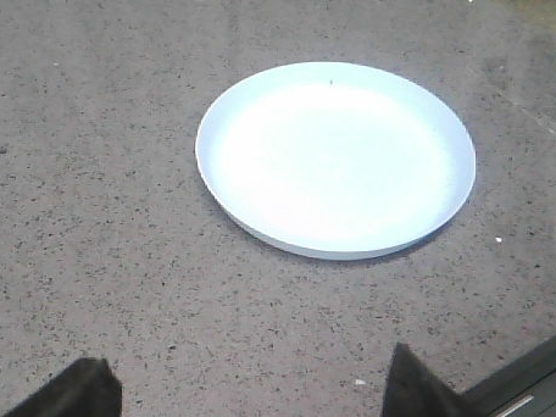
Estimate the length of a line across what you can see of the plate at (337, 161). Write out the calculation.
Real size ≈ 17.8 cm
Opposite edges: (198, 160), (474, 160)
Size in pixels = 474 − 198 = 276 px
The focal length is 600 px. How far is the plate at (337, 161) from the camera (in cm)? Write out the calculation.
Depth = focal length × real size / size in pixels = 600 × 17.8 / 276 = 38.7 cm
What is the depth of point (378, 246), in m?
0.346
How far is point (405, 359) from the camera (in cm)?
11.1
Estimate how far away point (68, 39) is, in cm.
49.3
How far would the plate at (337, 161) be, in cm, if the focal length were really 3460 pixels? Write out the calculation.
Depth = focal length × real size / size in pixels = 3460 × 17.8 / 276 = 223.1 cm
